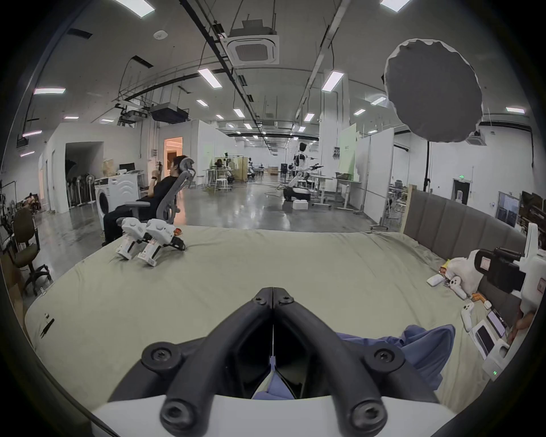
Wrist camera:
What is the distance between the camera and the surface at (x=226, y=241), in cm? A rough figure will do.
80 cm.

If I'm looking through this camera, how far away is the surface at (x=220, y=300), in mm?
Approximately 420 mm.

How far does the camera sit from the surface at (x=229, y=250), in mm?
It's about 720 mm away.

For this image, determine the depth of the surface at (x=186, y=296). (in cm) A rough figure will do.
41 cm.

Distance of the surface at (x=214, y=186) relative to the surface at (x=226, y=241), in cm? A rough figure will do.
I'd say 529 cm.

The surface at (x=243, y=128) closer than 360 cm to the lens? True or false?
False.

